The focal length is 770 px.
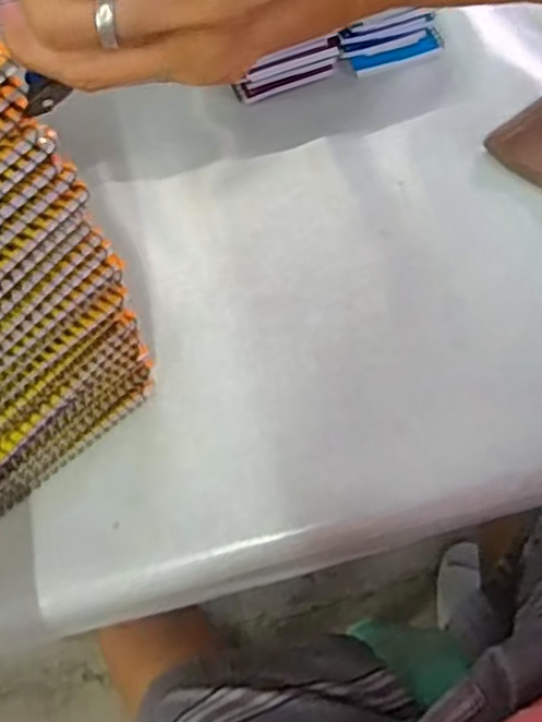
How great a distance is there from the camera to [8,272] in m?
0.345

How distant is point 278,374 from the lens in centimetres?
54.1

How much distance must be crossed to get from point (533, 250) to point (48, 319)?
35.8cm

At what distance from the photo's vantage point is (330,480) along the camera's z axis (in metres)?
0.511

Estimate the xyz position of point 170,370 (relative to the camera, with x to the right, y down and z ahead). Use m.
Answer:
(-0.069, 0.003, 0.545)

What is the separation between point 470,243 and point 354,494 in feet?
0.675

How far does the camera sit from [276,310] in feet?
1.835

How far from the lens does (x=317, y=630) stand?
130.3 cm

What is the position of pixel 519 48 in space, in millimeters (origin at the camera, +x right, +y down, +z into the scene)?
(223, -278, 641)

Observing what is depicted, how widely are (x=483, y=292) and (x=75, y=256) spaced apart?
310 mm

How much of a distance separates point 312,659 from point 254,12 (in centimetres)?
62.4

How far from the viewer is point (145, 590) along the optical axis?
0.495 metres

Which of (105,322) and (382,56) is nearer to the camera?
(105,322)

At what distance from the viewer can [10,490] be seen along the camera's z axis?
0.489m

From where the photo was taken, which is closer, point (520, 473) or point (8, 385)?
point (8, 385)

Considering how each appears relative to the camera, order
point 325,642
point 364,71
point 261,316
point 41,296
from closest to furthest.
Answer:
point 41,296 → point 261,316 → point 364,71 → point 325,642

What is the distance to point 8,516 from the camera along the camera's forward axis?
1.690ft

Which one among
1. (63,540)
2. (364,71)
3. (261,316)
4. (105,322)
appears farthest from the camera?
(364,71)

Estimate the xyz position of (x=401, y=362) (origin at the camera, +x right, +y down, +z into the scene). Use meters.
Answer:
(0.091, -0.002, 0.540)

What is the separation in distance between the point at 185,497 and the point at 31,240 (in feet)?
0.730

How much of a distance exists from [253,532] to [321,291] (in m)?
0.171

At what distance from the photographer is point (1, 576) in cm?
51.5

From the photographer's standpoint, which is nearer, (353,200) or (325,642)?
(353,200)
